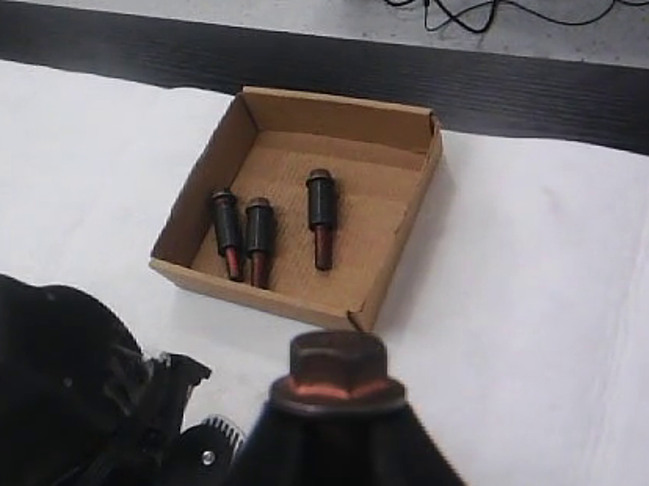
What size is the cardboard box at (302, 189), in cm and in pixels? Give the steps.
True span ≈ 15.9 cm
Opposite edges: (255, 308), (339, 97)
Apparent span = √((339 − 255)² + (308 − 97)²) = 227 px
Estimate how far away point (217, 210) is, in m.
0.550
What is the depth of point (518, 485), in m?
0.416
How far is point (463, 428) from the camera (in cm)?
44.0
